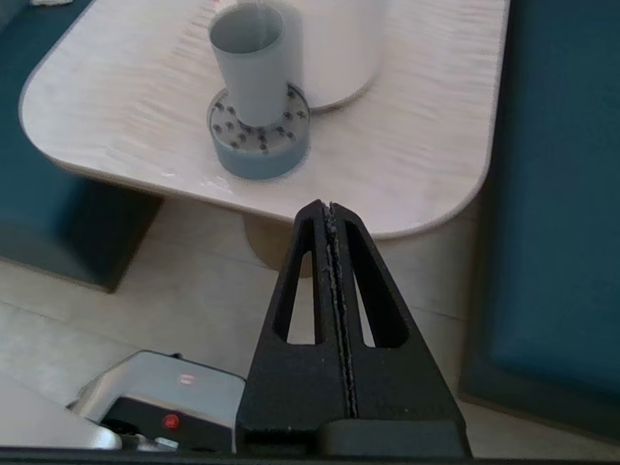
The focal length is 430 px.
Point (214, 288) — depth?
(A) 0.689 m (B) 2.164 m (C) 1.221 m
(C)
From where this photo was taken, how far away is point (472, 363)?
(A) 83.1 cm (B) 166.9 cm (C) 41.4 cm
(A)
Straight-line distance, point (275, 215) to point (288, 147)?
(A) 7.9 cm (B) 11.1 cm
(A)
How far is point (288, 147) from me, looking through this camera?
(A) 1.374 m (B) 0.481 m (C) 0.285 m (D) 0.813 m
(B)
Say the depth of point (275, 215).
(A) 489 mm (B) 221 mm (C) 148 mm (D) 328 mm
(A)
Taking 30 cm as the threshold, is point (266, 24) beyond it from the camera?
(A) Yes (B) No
(A)
